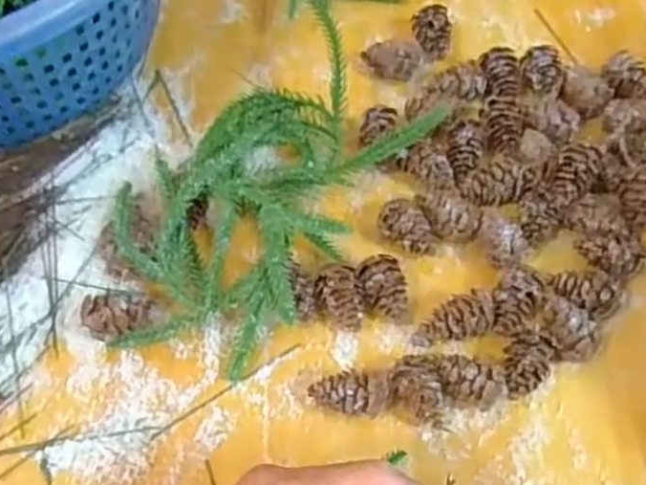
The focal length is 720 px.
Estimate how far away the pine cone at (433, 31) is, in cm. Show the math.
Edges: (431, 4), (431, 59)
Real span ≈ 3.4 cm
Span in pixels = 59 − 4 = 55 px
Depth = focal length × real span / span in pixels = 720 × 3.4 / 55 = 44.5 cm
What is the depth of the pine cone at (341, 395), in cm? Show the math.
Edges: (306, 392), (369, 392)
Real span ≈ 2.9 cm
Span in pixels = 369 − 306 = 63 px
Depth = focal length × real span / span in pixels = 720 × 2.9 / 63 = 33.1 cm
